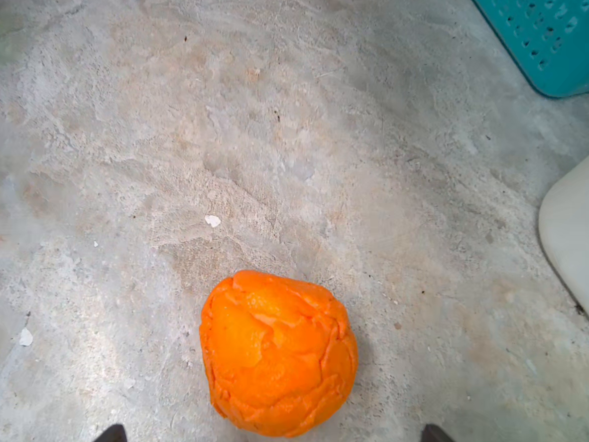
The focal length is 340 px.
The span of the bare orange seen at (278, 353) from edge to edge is 2.4 inches.
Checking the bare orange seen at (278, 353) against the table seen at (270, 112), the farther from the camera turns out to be the table.
